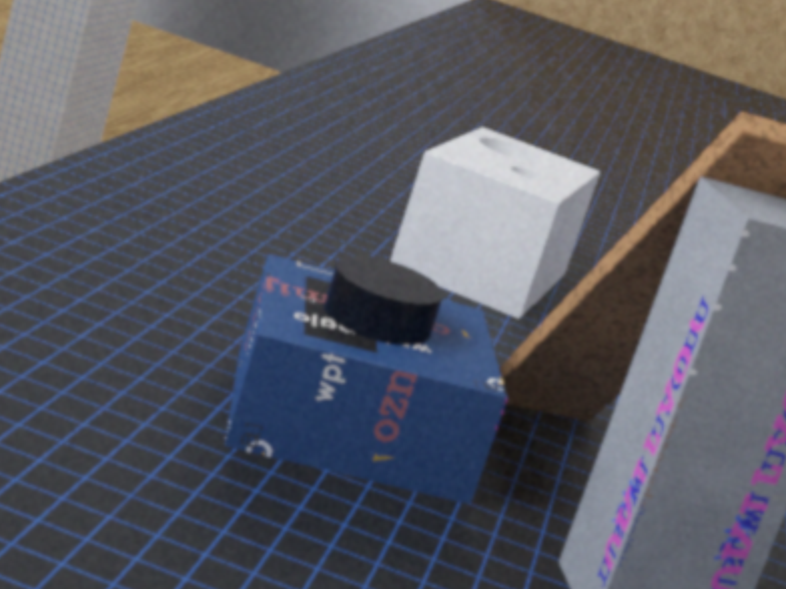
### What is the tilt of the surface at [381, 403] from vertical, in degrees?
0

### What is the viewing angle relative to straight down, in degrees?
71

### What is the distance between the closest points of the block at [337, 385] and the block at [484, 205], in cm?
12.3

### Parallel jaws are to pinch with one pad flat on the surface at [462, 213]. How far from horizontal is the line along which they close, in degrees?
0

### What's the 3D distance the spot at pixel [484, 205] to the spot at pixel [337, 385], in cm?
21.4

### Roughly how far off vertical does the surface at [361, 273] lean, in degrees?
89

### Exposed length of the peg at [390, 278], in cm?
1.5

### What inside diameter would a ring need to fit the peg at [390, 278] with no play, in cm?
3.8

